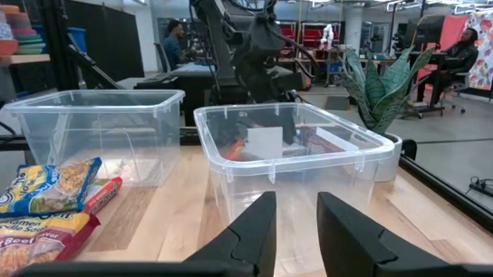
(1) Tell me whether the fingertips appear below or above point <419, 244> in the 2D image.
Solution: above
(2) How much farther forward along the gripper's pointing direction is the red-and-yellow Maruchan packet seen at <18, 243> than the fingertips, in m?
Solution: 0.150
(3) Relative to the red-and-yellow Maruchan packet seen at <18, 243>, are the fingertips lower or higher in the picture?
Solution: higher
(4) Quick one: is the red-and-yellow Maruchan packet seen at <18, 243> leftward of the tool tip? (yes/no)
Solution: yes
